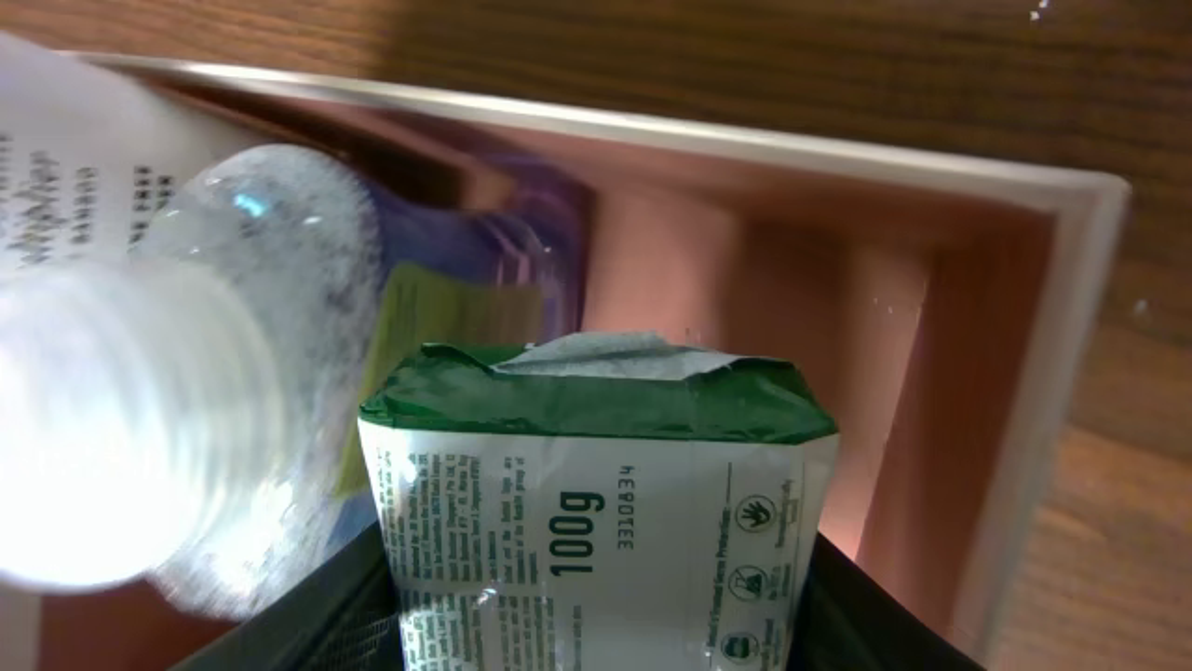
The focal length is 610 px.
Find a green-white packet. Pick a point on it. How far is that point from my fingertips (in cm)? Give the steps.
Where the fingertips would meet: at (589, 554), depth ~ 9.5 cm
Green-white packet: at (602, 465), depth ~ 6.6 cm
Ahead = object depth - fingertip depth = 6.6 - 9.5 = -2.9 cm
Right of the fingertips ~ 0.2 cm
Down from the fingertips ~ -2.0 cm
Straight-line distance = sqrt(ahead**2 + right**2 + down**2) = sqrt((-2.9)**2 + 0.2**2 + (-2.0)**2) = 3.5 cm
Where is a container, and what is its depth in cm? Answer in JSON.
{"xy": [896, 267], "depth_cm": 15.1}
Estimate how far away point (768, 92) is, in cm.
16.0
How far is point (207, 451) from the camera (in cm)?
7.9
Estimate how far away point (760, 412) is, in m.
0.067
